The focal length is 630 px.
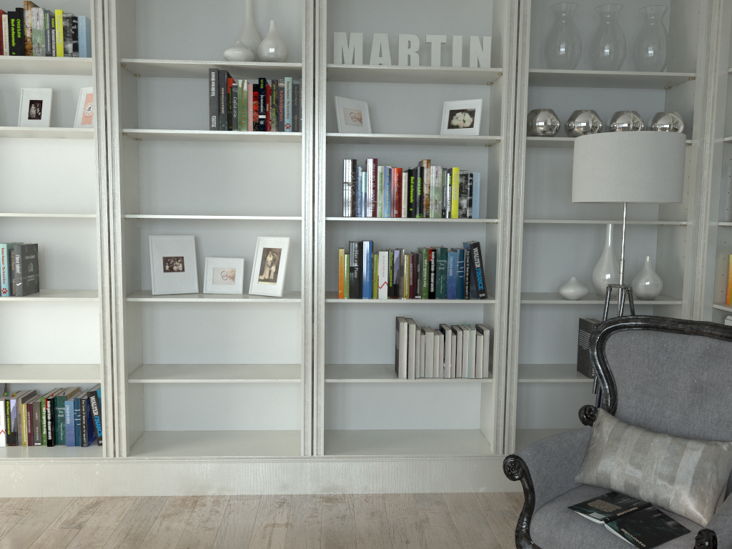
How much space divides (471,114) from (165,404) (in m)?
2.25

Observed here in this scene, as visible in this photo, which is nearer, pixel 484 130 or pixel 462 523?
pixel 462 523

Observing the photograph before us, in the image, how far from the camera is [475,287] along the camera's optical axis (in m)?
3.23

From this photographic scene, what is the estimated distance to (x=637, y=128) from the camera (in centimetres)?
315

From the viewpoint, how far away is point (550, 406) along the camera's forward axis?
3616 mm

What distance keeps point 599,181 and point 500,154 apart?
2.33 feet

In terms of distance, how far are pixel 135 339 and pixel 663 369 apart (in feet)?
8.26

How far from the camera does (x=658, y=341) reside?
2.42 metres

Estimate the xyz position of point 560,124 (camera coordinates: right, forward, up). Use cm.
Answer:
(106, 346, 82)

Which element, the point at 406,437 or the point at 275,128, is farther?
the point at 406,437

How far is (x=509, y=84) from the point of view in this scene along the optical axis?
3.06 m

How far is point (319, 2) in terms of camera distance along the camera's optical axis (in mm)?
2980

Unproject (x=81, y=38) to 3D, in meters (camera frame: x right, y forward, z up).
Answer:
(-1.40, 3.11, 1.16)

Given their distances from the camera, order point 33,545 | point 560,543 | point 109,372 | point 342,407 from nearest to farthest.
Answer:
point 560,543 < point 33,545 < point 109,372 < point 342,407

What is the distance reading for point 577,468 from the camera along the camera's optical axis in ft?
7.70

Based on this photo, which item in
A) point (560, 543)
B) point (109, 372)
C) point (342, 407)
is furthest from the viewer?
point (342, 407)

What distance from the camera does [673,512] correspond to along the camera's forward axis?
2.10 metres

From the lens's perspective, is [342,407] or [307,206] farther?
[342,407]

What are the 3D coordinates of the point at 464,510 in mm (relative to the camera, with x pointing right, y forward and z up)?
(471, 3035, -1131)

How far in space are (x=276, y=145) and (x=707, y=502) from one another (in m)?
2.52

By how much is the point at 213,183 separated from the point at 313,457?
1.53 meters

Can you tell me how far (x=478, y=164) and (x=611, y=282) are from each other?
0.94 metres

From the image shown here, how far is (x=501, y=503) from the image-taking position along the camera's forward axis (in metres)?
3.12
